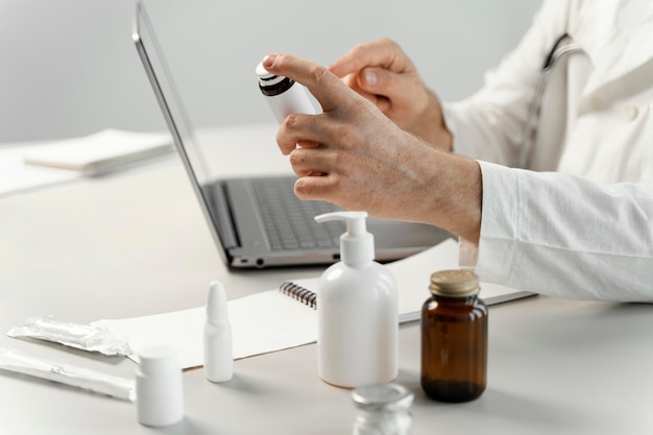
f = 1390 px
### To grasp the medicine bottle at x=454, y=338, what opening width is needed?
A: 8 centimeters B: 5 centimeters C: 17 centimeters D: 12 centimeters
B

### What's the biggest dimension of the medicine bottle at x=454, y=338?
A: 1 centimeter B: 2 centimeters C: 5 centimeters D: 11 centimeters
D

### wondering how long the small white jar is
A: 3 centimeters B: 14 centimeters C: 7 centimeters D: 1 centimeter
C

